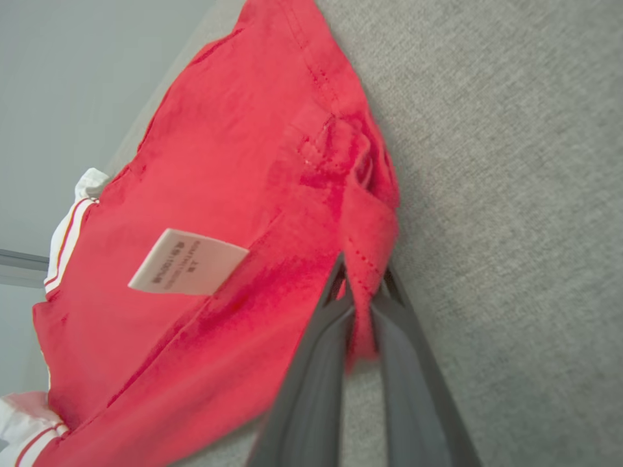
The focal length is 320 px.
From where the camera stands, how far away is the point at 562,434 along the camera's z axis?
0.08 metres

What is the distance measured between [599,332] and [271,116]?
0.16 meters

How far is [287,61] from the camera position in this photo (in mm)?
165

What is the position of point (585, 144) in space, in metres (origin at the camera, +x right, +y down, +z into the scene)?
(0.075, -0.025, 0.078)

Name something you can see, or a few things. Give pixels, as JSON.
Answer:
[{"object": "white care label", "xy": [187, 263]}]

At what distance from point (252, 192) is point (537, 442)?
145 millimetres

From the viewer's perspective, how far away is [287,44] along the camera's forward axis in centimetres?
16.8

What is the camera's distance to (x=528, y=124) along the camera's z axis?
8.8cm

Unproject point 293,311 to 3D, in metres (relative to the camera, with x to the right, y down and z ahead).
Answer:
(-0.007, 0.031, 0.129)

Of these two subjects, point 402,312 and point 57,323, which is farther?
point 57,323

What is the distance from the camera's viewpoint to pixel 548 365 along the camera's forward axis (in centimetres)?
7.9

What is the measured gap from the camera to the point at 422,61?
0.382 feet

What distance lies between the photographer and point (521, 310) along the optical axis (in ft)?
0.27

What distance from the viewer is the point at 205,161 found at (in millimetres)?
202

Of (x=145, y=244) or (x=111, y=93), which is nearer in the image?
(x=145, y=244)

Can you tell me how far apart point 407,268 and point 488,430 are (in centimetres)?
5.3

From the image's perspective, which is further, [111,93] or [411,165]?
[111,93]

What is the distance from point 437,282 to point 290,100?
0.364 ft
